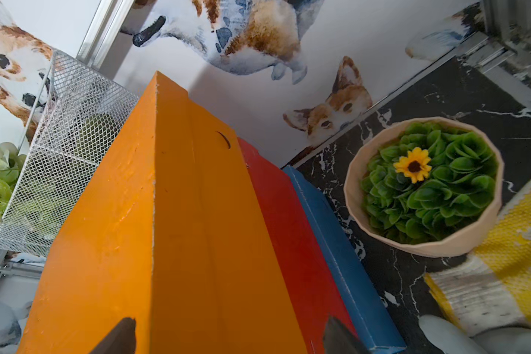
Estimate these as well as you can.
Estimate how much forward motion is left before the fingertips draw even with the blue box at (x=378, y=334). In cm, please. The blue box at (x=378, y=334) is 11.2 centimetres ahead.
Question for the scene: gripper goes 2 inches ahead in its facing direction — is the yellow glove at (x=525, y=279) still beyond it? Yes.
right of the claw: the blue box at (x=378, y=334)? Yes.
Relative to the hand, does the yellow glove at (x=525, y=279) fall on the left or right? Going by the photo, right.
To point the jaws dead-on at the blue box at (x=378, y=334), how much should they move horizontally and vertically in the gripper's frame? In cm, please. The alignment correction needed for the blue box at (x=378, y=334) in gripper coordinates is 15.7 centimetres to the right and 16.2 centimetres down.
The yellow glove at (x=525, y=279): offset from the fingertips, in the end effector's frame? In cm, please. It's 29.0 centimetres to the right, 9.8 centimetres down and 12.3 centimetres forward.
